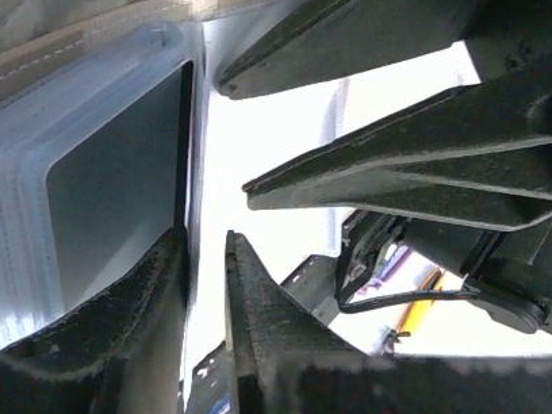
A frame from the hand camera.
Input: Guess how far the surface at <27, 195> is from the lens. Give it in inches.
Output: Around 4.2 in
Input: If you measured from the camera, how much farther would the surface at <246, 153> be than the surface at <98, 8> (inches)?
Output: Around 2.9 in
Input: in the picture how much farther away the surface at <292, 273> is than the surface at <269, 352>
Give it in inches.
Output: Around 11.0 in
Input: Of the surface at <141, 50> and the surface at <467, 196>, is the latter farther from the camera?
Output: Yes
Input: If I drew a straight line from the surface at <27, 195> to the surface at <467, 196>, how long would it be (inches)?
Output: Around 4.6 in
